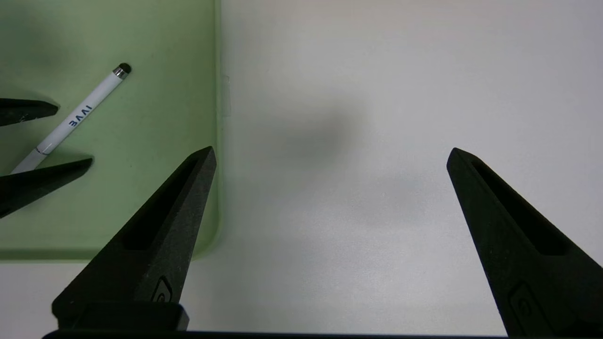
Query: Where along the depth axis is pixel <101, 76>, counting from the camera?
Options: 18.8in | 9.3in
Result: 9.3in
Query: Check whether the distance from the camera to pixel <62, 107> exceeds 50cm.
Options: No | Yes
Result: No
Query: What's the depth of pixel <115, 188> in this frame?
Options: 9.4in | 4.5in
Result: 9.4in
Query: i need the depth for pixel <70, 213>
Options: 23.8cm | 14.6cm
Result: 23.8cm
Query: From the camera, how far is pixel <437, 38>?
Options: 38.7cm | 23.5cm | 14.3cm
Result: 23.5cm
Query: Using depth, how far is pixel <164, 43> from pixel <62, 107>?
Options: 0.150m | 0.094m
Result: 0.094m
